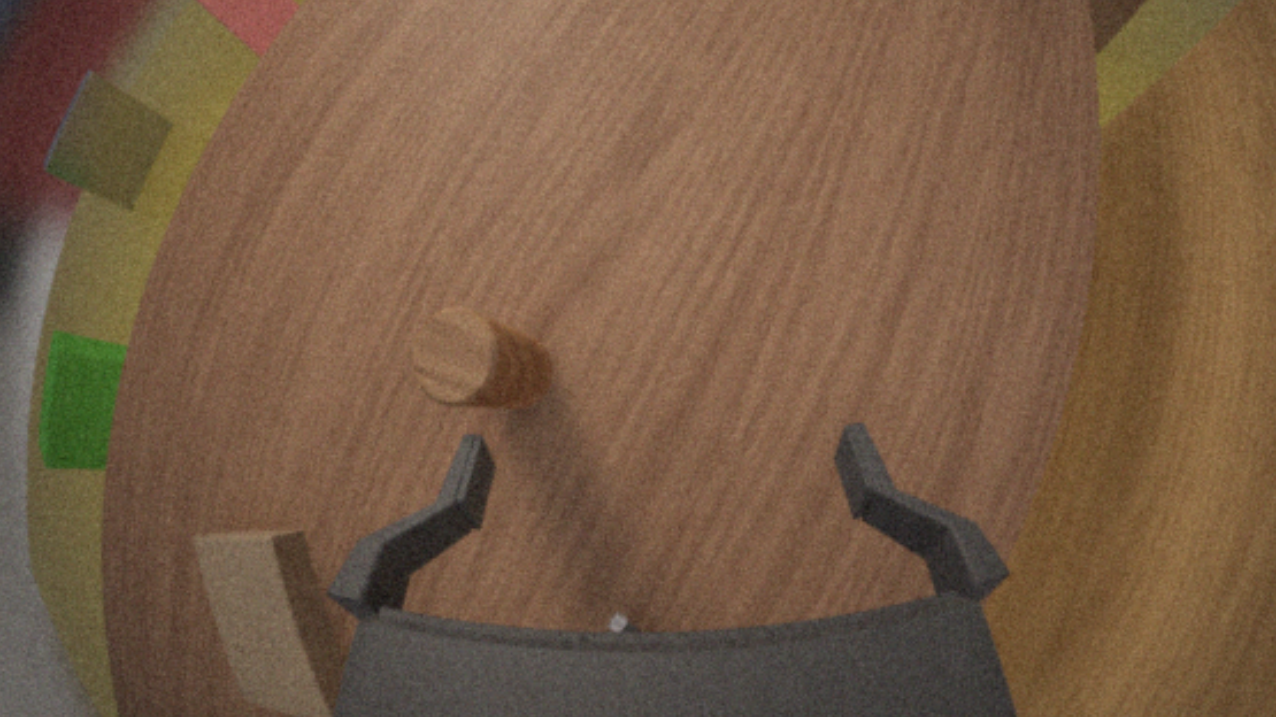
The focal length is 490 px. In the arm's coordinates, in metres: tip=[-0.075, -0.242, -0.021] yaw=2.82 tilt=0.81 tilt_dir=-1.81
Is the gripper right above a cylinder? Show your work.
Cylinder: pixel (479, 361)
Where the gripper would land if lowered straight down: (673, 443)
Gap right in the picture ≈ -0.051 m
Gap up in the picture ≈ 0.025 m
Picture right, in the arm's axes = (cos(yaw), sin(yaw)) = (cos(2.82), sin(2.82)) = (-0.949, 0.316)
Picture up, in the arm's axes = (-sin(yaw), cos(yaw)) = (-0.316, -0.949)
Move = gap right * picture right + gap up * picture up = -0.051 * (-0.949, 0.316) + 0.025 * (-0.316, -0.949) = (0.040, -0.040) m
Target = tip + move = (-0.075, -0.242) + (0.040, -0.040) = (-0.035, -0.282) m
Length of the move = sqrt(0.040^2 + (-0.040)^2) = 0.057 m
Lined up (within 0.02 m)? 0.057 >= 0.02, so no
